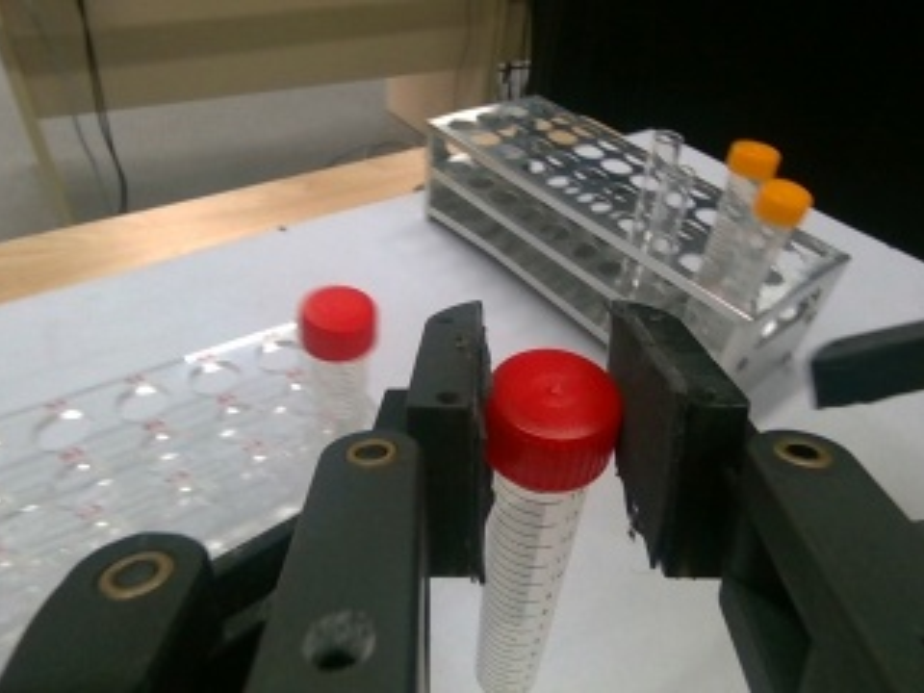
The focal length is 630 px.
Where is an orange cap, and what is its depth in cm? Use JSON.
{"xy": [786, 200], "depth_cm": 25.2}
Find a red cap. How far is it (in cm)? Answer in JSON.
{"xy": [552, 405], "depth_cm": 9.4}
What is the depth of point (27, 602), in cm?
15.9
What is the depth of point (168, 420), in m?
0.206
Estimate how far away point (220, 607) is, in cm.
6.3
